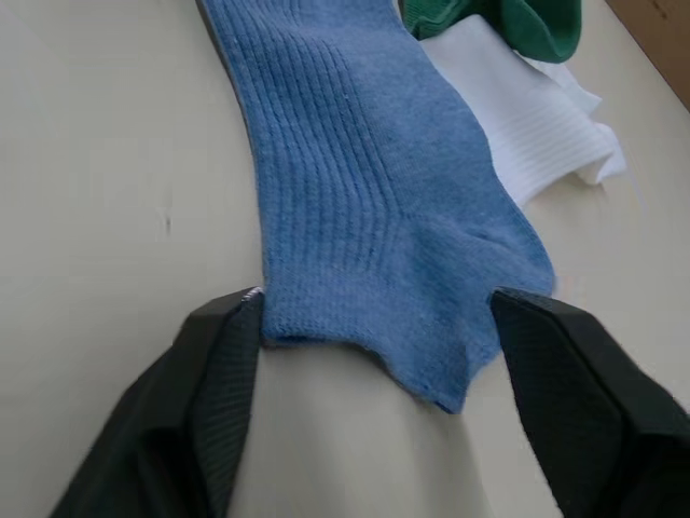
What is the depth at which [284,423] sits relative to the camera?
0.090 m

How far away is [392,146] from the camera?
0.429ft

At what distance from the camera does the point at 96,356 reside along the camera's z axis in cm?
7.7

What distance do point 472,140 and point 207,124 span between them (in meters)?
0.090

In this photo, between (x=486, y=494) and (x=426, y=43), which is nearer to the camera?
(x=486, y=494)

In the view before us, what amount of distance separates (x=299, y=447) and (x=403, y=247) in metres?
0.060

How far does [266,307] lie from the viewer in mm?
98

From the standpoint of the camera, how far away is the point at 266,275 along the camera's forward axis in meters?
0.101

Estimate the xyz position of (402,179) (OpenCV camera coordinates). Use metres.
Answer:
(0.018, -0.023, 0.129)

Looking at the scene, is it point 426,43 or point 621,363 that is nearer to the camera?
point 621,363

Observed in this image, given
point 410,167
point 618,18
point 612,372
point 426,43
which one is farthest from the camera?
point 618,18

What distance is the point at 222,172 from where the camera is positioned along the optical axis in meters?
0.104

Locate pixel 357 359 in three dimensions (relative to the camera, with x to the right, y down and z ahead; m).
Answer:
(0.003, 0.025, 0.104)

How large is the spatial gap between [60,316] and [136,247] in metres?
0.019

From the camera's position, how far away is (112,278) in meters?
0.083

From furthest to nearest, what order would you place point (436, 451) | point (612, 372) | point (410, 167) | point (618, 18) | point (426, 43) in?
1. point (618, 18)
2. point (426, 43)
3. point (410, 167)
4. point (436, 451)
5. point (612, 372)

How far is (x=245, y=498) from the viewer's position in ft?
0.265

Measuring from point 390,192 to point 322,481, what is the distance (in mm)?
79

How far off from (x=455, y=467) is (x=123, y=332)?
3.39 inches

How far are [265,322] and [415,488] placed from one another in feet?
0.178

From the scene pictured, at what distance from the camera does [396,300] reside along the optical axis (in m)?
0.114

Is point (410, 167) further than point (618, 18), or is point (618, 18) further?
point (618, 18)

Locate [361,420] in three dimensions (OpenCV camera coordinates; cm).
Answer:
(0.4, 3.9, 9.9)
